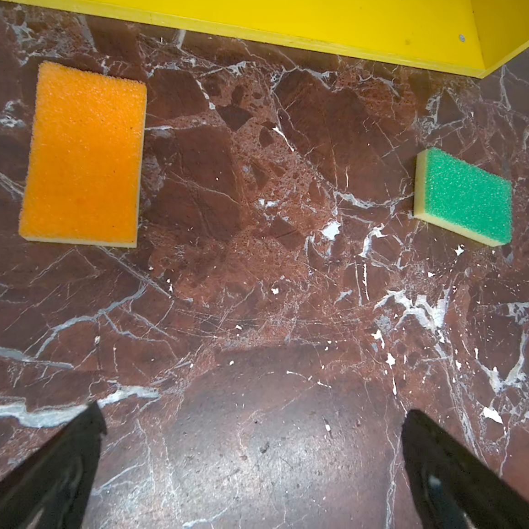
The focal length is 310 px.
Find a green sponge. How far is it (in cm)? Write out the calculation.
Position in the image: (461, 195)
Edges: (451, 230), (475, 167)
Apparent size = √((475 − 451)² + (230 − 167)²) = 67 px
Real size ≈ 7.2 cm
Depth = focal length × real size ÷ apparent size = 310 × 7.2 ÷ 67 = 33.3 cm
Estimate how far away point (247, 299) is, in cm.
25.1
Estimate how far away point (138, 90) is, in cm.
23.0
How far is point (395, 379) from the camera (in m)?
0.282
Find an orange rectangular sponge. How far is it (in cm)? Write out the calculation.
Position in the image: (89, 125)
Edges: (77, 243), (91, 72)
Apparent size = √((91 − 77)² + (243 − 72)²) = 172 px
Real size ≈ 11.6 cm
Depth = focal length × real size ÷ apparent size = 310 × 11.6 ÷ 172 = 20.9 cm
